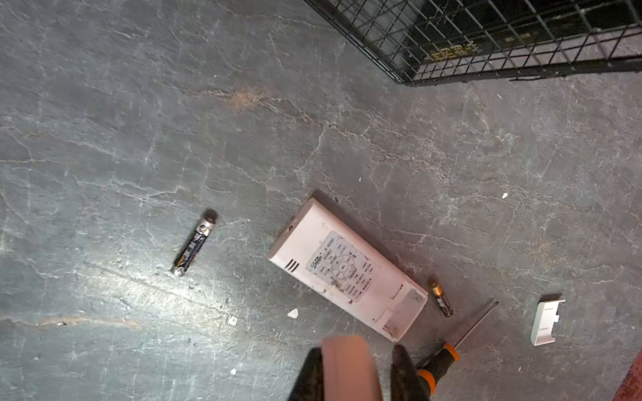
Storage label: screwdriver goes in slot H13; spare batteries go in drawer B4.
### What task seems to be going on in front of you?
Changing a device's batteries

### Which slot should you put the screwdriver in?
The screwdriver should go in slot H13.

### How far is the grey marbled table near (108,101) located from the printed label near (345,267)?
19.3 centimeters

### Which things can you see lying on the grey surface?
White handheld device, two batteries, screwdriver, small white cover, black wire basket

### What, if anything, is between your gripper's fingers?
A blurry pale pink object is between your dark fingers.

